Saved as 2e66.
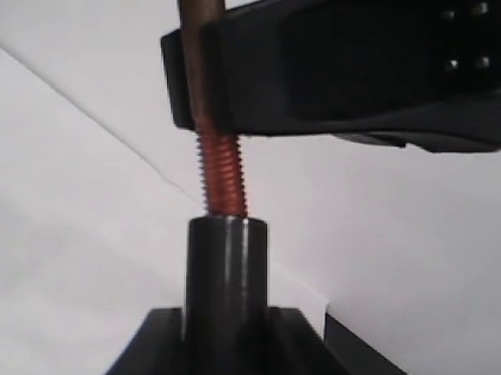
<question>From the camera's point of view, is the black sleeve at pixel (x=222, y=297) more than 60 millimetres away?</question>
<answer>Yes.</answer>
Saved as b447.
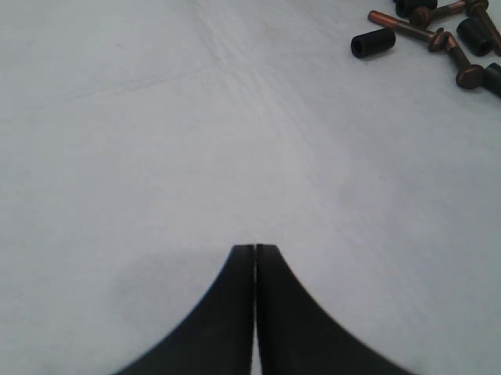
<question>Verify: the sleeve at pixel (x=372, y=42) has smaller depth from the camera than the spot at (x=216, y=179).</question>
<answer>No.</answer>
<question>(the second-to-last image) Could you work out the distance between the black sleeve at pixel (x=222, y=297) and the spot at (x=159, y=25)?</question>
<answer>650 millimetres.</answer>
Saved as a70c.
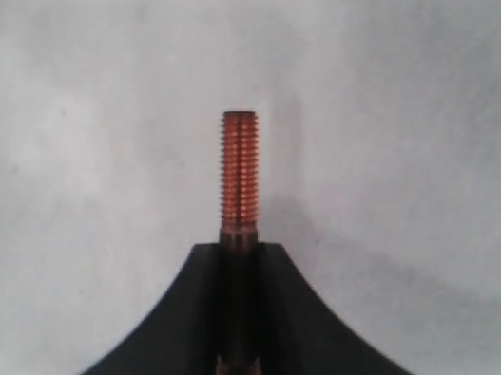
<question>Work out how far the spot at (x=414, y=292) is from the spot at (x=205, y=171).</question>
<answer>80 millimetres.</answer>
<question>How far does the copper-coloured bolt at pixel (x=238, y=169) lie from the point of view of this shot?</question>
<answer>111 millimetres.</answer>
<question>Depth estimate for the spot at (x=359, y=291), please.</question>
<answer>158 millimetres.</answer>
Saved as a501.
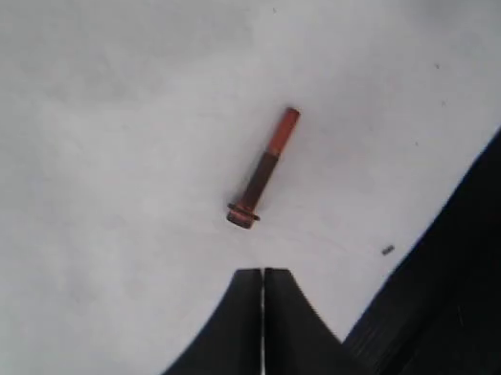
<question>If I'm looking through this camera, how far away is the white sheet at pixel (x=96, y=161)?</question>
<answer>274 millimetres.</answer>
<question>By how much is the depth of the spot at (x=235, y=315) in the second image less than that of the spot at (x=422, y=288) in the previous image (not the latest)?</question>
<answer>74 millimetres.</answer>
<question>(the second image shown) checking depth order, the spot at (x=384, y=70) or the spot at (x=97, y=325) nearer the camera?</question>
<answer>The spot at (x=97, y=325).</answer>
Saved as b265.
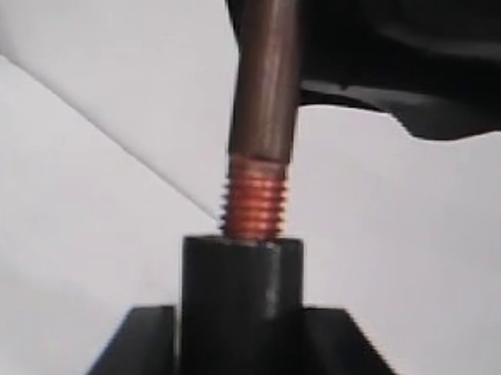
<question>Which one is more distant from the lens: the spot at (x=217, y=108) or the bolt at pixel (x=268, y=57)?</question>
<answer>The spot at (x=217, y=108).</answer>
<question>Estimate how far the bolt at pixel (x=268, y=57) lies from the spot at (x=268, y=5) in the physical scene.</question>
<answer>7 millimetres.</answer>
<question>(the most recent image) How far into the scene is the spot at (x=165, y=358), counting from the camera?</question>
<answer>101 millimetres.</answer>
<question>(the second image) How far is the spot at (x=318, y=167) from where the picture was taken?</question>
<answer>258 millimetres.</answer>
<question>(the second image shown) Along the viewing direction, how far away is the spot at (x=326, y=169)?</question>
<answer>258 millimetres.</answer>
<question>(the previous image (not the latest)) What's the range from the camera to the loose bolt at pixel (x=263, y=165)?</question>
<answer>279 millimetres.</answer>
